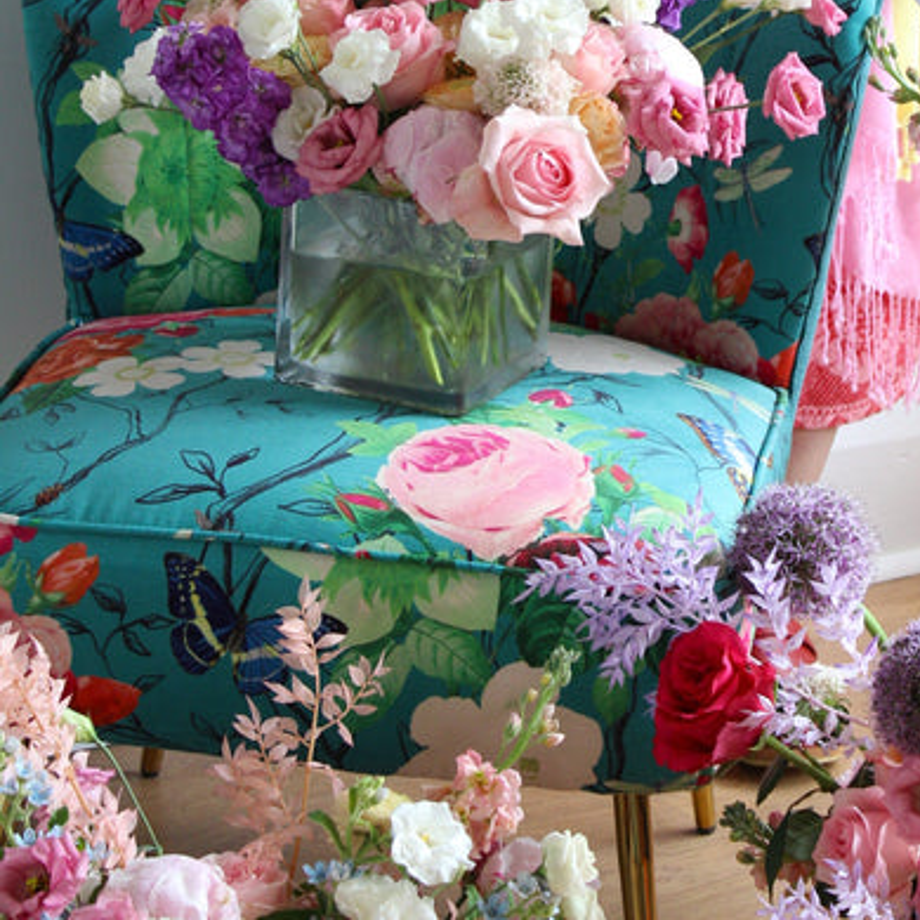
Input: I'd like to know the width of the square glass vase at <406, 305>. Measure in metres. Reply in plain English.
Output: The square glass vase at <406, 305> has a width of 0.13 m.
Input: So how far away from us is the square glass vase at <406, 305> in this picture? Measure in metres. Reply in plain English.
Output: Relative to the camera, the square glass vase at <406, 305> sits at a depth of 2.00 m.
Input: Which is nearer to us in this shot, the chair backrest at <635, 239> or the large flower arrangement in vase at <435, 93>? Reply in plain English.
Output: Of the chair backrest at <635, 239> and the large flower arrangement in vase at <435, 93>, the lower depth value goes to the large flower arrangement in vase.
